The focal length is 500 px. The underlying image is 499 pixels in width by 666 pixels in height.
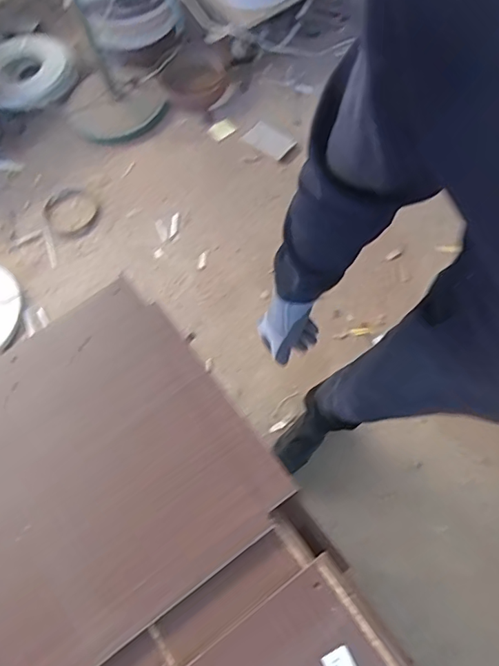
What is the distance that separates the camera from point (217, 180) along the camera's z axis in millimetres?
1839

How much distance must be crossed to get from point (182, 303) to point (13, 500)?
31.99 inches

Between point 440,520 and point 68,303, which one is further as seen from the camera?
point 68,303

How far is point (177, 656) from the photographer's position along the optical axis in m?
0.840

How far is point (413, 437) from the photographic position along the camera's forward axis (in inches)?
52.57

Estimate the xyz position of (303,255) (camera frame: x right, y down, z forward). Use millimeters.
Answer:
(62, -89, 568)

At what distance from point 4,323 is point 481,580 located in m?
1.541

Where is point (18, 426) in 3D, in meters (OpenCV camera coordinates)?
(-0.492, 0.199, 1.056)

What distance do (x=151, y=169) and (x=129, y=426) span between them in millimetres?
1185

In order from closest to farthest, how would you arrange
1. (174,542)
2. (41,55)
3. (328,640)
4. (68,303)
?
(328,640) → (174,542) → (68,303) → (41,55)

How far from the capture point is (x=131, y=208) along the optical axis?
5.921 feet

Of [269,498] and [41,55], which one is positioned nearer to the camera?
[269,498]

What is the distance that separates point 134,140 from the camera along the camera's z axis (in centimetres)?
197.0

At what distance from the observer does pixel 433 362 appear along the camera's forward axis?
636 mm

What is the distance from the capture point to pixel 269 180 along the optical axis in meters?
1.825

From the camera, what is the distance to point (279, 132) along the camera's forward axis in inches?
75.60

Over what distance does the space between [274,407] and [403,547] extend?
49.1cm

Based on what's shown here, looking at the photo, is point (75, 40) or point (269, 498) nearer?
point (269, 498)

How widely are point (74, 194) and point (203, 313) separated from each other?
729 millimetres

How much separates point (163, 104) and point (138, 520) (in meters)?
1.710

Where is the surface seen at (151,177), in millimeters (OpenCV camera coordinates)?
(-366, -584, 1861)

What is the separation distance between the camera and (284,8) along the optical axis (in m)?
2.118

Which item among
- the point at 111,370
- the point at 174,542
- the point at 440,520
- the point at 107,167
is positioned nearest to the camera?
the point at 174,542
